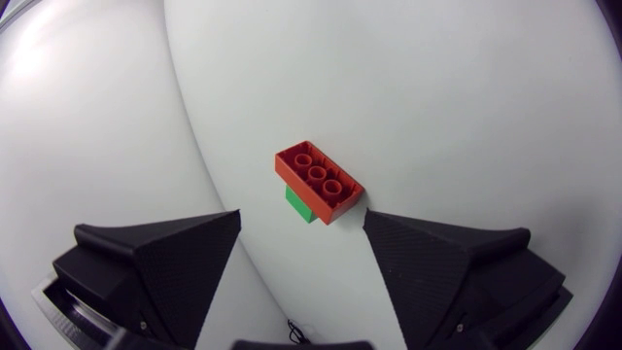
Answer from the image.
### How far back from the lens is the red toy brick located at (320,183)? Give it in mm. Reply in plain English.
Seen from the camera, the red toy brick located at (320,183) lies at a depth of 149 mm.

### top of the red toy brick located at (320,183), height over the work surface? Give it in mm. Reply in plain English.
The top of the red toy brick located at (320,183) is 36 mm above the work surface.

